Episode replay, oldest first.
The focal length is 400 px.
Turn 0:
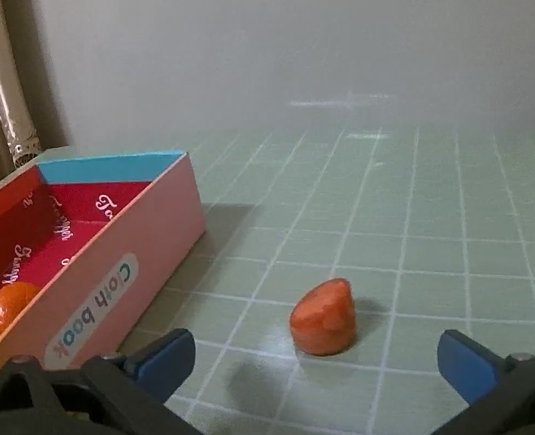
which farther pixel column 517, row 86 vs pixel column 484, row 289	Pixel column 517, row 86.
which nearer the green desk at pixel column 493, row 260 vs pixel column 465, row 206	The green desk at pixel column 493, row 260.
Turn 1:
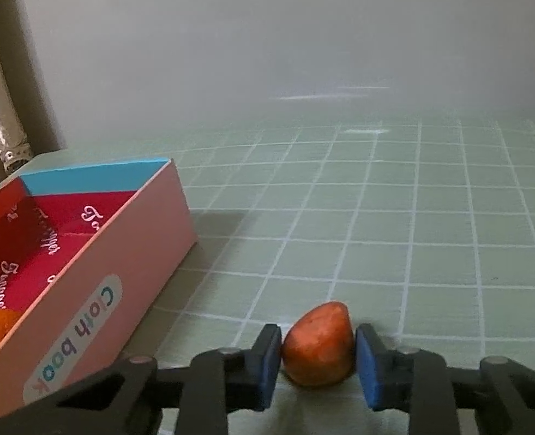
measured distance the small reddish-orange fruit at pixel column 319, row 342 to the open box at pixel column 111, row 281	10.9 cm.
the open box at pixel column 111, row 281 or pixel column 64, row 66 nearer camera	The open box at pixel column 111, row 281.
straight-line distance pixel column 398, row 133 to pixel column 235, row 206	16.7 cm.
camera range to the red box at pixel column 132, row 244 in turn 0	20.7 cm.
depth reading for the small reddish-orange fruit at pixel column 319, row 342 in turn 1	13.1 cm.
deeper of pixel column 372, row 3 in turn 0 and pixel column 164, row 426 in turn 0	Pixel column 372, row 3 in turn 0.
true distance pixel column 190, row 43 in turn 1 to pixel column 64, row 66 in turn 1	25.2 cm.
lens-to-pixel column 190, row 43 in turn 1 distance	46.5 cm.
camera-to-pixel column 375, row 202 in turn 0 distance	28.0 cm.
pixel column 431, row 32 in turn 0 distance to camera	37.3 cm.
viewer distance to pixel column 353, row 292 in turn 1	19.7 cm.
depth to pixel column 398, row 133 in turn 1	35.3 cm.
